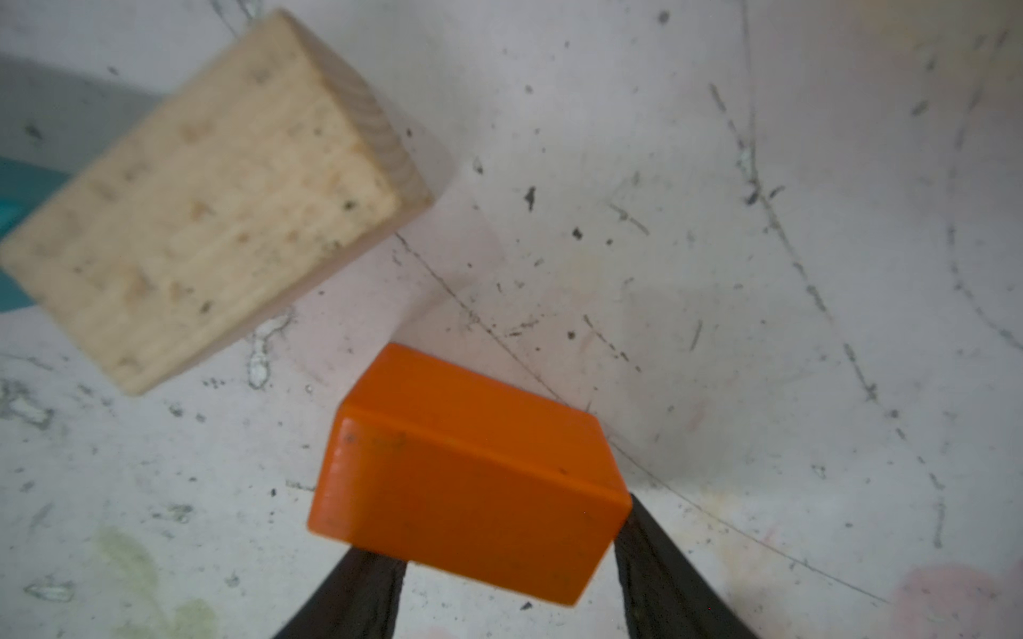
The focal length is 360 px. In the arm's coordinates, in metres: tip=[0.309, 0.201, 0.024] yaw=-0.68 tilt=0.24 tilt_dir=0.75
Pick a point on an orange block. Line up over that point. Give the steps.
Orange block: pixel (471, 469)
Spot straight below the gripper: (508, 519)
Offset right in the image: about -0.008 m
Offset up in the image: about 0.028 m
Image right, in the arm's axes = (cos(yaw), sin(yaw)) = (cos(-0.68), sin(-0.68)) = (0.778, -0.629)
Image up, in the arm's axes = (-sin(yaw), cos(yaw)) = (0.629, 0.778)
Move = offset right * image right + offset up * image up = -0.008 * (0.778, -0.629) + 0.028 * (0.629, 0.778) = (0.011, 0.027) m
New position = tip + move = (0.309, 0.201) + (0.011, 0.027) = (0.320, 0.228) m
Length of the move = sqrt(0.011^2 + 0.027^2) = 0.029 m
Lined up before moving (within 0.02 m)? 0.029 >= 0.02, so no
